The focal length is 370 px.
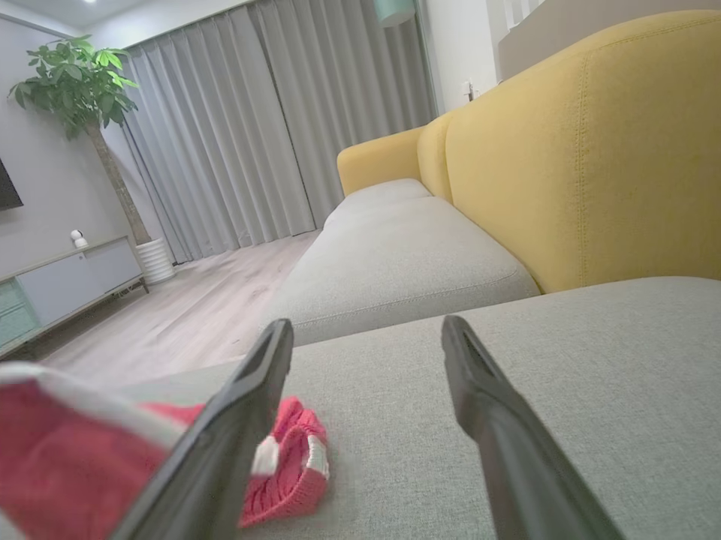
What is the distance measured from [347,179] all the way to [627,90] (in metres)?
2.59

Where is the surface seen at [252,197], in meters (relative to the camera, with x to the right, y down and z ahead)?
(-1.131, -0.756, 3.950)

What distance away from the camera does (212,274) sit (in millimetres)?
3159

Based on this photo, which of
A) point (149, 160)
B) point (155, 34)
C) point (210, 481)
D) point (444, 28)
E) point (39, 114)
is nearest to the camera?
point (210, 481)

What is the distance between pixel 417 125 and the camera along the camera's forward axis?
3703 mm

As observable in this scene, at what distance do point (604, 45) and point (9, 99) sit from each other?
3.65 m

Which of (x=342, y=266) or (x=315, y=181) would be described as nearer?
(x=342, y=266)

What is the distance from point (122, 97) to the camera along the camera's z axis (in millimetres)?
3083

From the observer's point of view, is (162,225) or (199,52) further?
(162,225)

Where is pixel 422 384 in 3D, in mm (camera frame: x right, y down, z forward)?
(57, 105, 331)

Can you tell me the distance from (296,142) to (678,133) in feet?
11.90

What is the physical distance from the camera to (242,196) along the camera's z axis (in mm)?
3953

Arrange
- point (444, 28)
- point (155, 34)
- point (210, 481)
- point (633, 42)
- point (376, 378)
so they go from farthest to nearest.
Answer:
point (155, 34)
point (444, 28)
point (633, 42)
point (376, 378)
point (210, 481)

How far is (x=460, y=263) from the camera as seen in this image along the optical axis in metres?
0.71

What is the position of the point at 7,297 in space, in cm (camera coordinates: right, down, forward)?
(-192.6, 14.6, 195.7)

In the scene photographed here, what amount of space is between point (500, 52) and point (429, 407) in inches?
70.33

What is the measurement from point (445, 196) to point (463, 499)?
63.21 inches

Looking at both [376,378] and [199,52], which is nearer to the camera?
[376,378]

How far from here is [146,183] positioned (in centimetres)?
395.5

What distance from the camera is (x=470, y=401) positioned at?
0.270 feet

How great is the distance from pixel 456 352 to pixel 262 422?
0.05 metres

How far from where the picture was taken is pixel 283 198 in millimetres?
3946

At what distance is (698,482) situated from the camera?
7.53 inches
